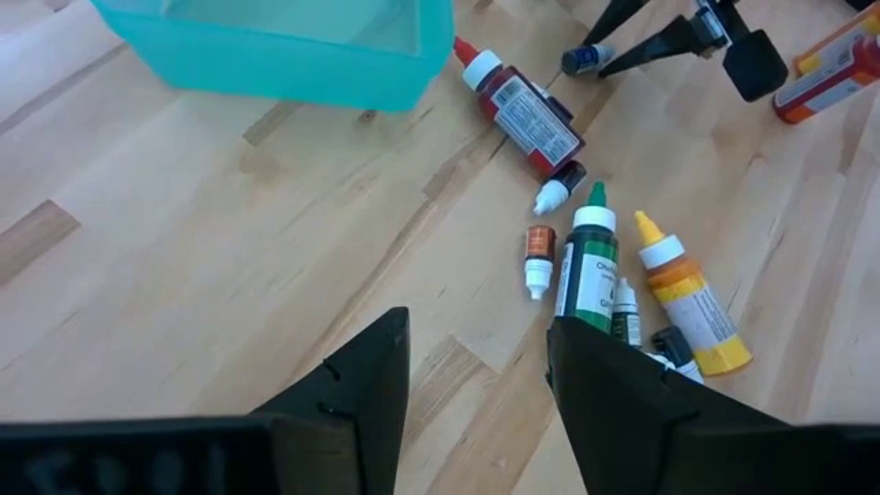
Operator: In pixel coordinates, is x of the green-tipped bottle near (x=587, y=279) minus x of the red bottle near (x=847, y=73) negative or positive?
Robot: negative
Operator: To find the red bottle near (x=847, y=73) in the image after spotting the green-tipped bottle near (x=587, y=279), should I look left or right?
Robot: right
